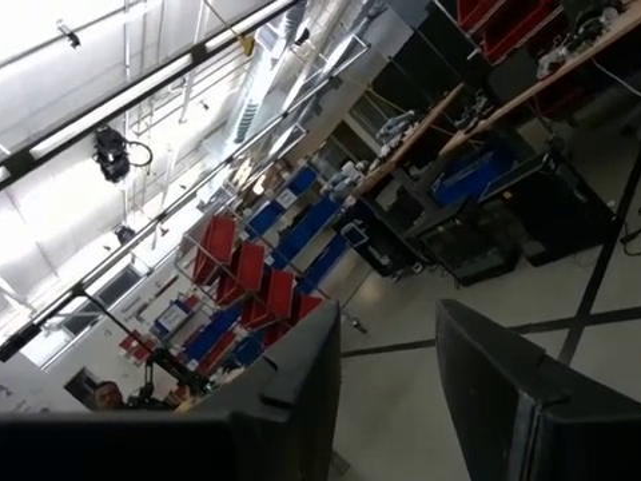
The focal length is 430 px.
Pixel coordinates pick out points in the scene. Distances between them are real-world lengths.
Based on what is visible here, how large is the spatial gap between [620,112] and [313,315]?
357.7 cm

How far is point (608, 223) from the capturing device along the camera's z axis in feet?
6.752

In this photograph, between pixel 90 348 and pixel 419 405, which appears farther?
pixel 90 348

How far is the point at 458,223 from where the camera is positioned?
106.36 inches

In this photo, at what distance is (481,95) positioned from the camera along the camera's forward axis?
2972 mm

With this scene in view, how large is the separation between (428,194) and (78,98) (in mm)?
2880

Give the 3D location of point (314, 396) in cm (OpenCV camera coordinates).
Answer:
(-0.1, 2.5, 7.0)

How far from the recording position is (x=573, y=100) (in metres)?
2.967

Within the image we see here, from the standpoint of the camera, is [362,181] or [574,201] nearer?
[574,201]

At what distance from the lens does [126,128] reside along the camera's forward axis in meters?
4.164

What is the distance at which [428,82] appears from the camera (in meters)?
4.080

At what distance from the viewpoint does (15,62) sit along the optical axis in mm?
2879

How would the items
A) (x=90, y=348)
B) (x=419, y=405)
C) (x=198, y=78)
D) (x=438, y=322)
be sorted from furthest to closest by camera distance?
(x=198, y=78) > (x=90, y=348) > (x=419, y=405) > (x=438, y=322)

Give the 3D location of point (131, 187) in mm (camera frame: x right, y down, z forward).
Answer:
(-1972, -552, 4620)

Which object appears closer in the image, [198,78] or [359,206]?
[359,206]

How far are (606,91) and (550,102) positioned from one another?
36.3cm

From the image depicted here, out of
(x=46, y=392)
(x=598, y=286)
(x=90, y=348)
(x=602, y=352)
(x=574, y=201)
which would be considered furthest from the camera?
(x=90, y=348)

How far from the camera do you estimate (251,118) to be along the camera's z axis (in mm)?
4965

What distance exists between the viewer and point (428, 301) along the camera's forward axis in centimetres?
331.0

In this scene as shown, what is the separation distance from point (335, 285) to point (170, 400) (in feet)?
8.940

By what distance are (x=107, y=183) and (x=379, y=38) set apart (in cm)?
319.4

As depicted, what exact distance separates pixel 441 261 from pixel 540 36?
1.679 meters

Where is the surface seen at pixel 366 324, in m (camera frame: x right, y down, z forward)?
(0.438, 0.784, 4.038)
